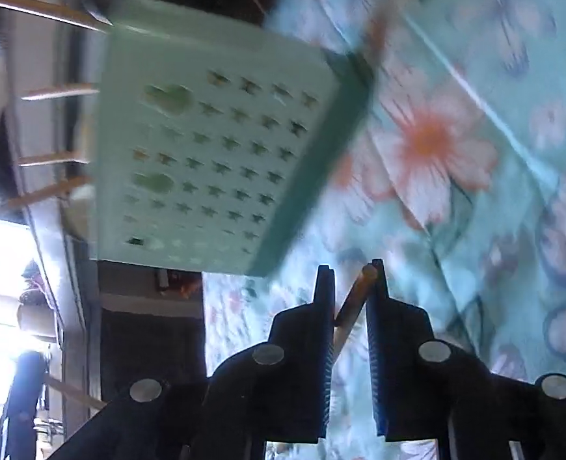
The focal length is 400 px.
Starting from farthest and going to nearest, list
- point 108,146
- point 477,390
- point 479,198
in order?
point 108,146 → point 479,198 → point 477,390

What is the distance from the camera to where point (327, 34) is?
246 millimetres

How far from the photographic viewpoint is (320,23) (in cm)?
25.9

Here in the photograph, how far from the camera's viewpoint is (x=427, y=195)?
0.15m

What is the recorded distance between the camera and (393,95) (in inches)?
6.58

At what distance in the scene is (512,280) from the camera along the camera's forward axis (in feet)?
0.37

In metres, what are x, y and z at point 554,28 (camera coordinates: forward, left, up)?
(0.098, -0.089, 0.066)

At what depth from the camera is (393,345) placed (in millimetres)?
85

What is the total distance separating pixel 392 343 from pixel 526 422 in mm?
35

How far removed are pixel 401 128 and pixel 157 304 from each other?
98.0 cm

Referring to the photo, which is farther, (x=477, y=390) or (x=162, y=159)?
(x=162, y=159)

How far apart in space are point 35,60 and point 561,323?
452mm

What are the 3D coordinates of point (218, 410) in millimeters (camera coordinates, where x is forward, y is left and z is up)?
(67, 13, -33)

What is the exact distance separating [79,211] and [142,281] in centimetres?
75.4

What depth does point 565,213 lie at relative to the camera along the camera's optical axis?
0.10 m

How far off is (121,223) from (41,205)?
1.258 feet

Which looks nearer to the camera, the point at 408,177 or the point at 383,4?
the point at 408,177

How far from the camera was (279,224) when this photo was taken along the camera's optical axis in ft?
0.88

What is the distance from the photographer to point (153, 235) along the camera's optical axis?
0.27m

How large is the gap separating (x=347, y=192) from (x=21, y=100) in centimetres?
39.1

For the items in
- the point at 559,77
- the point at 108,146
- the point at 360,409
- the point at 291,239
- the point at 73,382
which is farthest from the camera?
the point at 73,382

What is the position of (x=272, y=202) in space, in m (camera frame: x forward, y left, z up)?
(0.254, 0.006, 0.017)

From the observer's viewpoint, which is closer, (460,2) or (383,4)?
(460,2)
